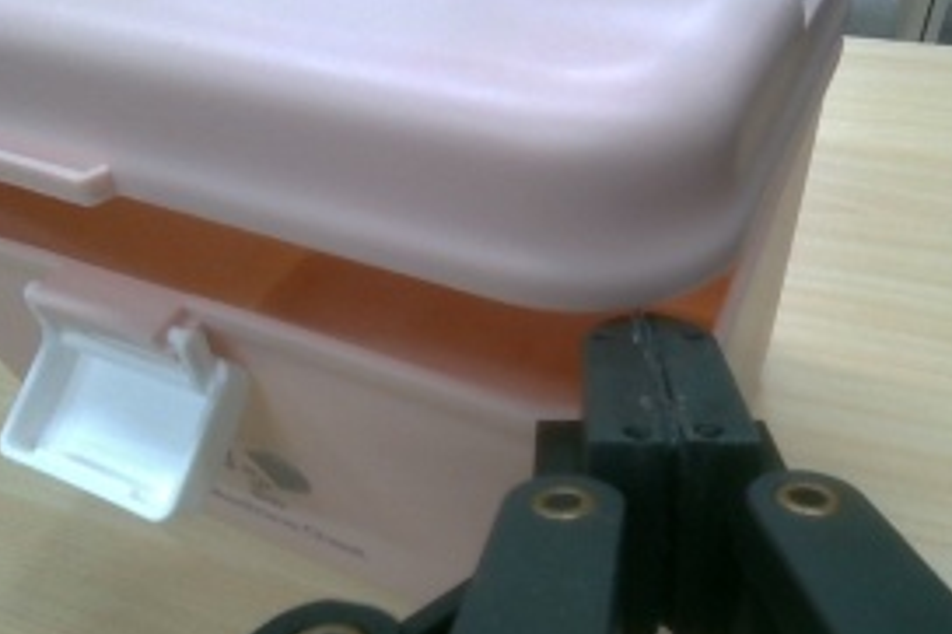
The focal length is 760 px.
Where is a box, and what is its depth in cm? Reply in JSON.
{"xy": [292, 155], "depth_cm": 9.5}
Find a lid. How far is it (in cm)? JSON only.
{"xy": [467, 96], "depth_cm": 8.1}
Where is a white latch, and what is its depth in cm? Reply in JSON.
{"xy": [124, 422], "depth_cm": 15.2}
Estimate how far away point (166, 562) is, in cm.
24.5
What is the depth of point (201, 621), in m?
0.230
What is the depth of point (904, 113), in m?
0.405
